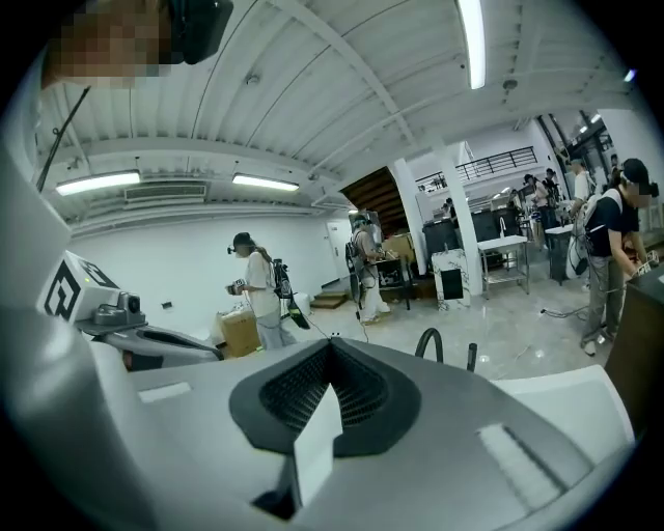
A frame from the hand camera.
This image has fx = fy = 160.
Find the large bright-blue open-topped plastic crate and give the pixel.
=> not in view
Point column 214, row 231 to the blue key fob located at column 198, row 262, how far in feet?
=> not in this picture
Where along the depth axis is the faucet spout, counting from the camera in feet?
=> 1.5
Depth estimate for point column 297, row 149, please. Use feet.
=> 6.7
